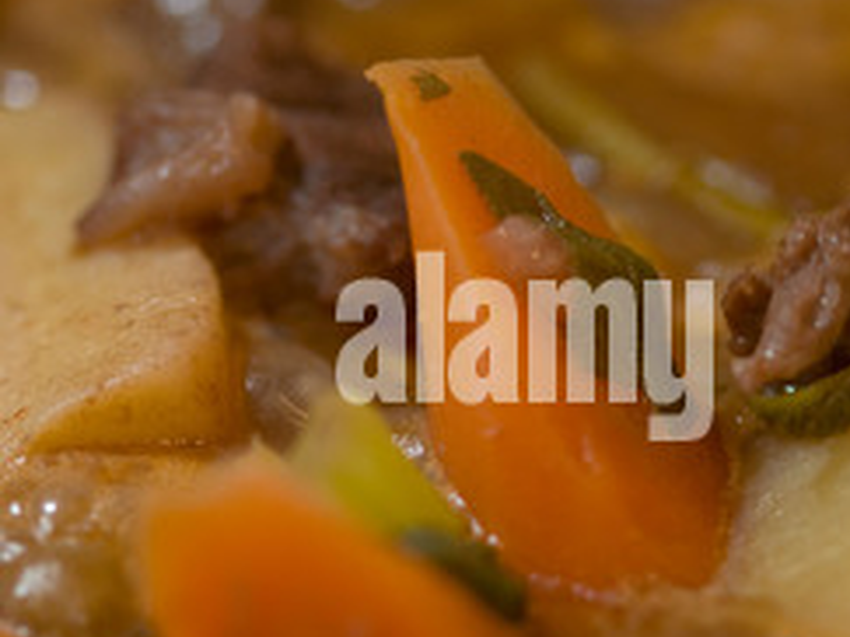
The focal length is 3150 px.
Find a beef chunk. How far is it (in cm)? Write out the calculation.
Pixel: (292, 180)
Edges: (124, 120), (404, 218)
Size in pixels = √((404 − 124)² + (218 − 120)²) = 297 px
Actual size ≈ 2.8 cm
Distance = focal length × actual size / size in pixels = 3150 × 2.8 / 297 = 29.7 cm
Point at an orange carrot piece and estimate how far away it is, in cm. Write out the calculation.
Pixel: (540, 446)
Edges: (414, 61), (631, 579)
Size in pixels = √((631 − 414)² + (579 − 61)²) = 562 px
Actual size ≈ 4.8 cm
Distance = focal length × actual size / size in pixels = 3150 × 4.8 / 562 = 26.9 cm
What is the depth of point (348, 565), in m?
0.246
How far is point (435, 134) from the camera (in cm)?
27.8
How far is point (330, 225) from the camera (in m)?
0.294
